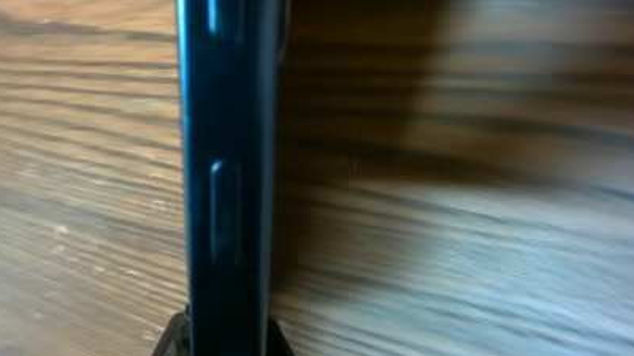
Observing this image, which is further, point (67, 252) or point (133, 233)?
point (67, 252)

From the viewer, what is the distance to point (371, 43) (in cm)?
10.1

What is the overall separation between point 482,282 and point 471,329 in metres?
0.01

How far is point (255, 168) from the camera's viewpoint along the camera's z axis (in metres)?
0.06

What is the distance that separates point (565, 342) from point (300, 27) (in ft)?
0.27

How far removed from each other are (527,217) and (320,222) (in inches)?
1.72

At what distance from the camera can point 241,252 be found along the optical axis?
0.06 meters

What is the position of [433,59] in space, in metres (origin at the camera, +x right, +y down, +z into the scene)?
(0.021, -0.022, 0.098)

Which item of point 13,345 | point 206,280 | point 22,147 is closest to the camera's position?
point 206,280

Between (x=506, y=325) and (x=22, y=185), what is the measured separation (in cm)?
15.8

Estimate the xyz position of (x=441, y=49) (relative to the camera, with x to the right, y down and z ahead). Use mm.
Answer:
(22, -23, 97)

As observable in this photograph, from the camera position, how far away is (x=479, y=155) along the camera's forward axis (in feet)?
0.34

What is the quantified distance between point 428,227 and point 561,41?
0.04 meters

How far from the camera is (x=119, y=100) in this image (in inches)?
5.30

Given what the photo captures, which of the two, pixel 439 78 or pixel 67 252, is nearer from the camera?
pixel 439 78

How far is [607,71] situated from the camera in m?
0.09

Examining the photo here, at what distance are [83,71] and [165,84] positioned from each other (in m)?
0.03

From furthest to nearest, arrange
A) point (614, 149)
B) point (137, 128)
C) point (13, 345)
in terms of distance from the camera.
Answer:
point (13, 345)
point (137, 128)
point (614, 149)

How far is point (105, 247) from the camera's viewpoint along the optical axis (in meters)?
0.17

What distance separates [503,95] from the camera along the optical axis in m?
0.10

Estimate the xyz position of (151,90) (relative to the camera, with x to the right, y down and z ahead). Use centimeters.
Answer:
(-4.3, -2.3, 12.9)

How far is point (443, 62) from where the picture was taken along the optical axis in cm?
9.7
